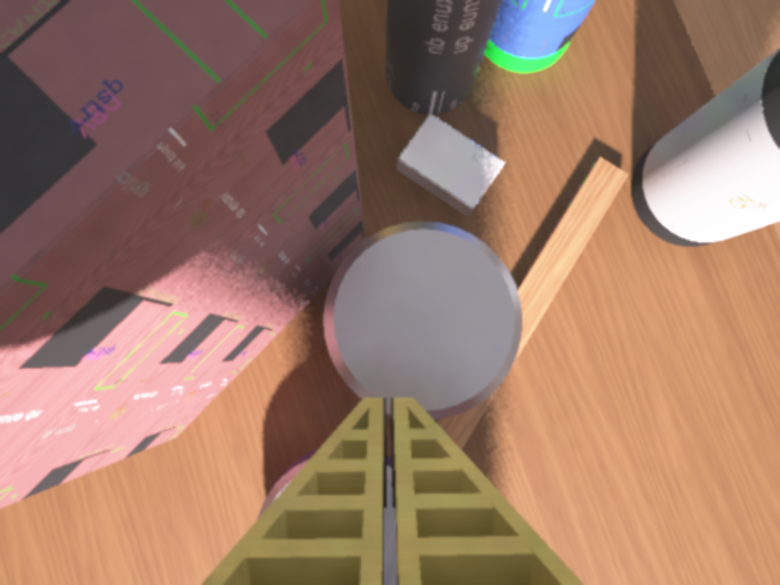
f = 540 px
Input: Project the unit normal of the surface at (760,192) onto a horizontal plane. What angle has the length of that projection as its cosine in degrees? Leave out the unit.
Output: 0
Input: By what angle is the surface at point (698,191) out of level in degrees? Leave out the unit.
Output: 90
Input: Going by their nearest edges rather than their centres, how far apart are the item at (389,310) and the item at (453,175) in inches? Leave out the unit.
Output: 1.5
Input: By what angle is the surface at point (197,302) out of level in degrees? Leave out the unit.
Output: 90
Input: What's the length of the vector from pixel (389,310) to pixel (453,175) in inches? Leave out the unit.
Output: 5.1
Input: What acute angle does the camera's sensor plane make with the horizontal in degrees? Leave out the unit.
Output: 7
